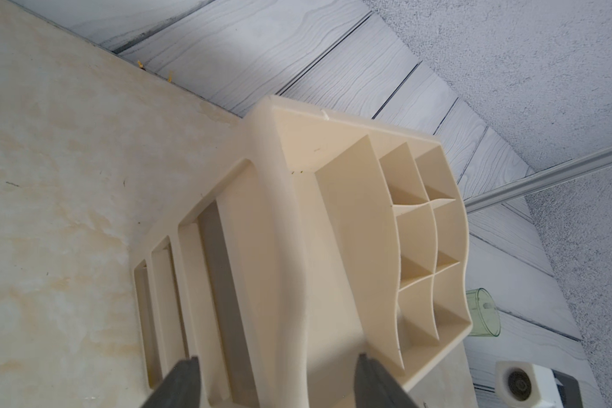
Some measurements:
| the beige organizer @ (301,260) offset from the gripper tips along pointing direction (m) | 0.034 |
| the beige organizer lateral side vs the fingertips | right |
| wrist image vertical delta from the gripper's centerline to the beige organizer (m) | up 0.014 |
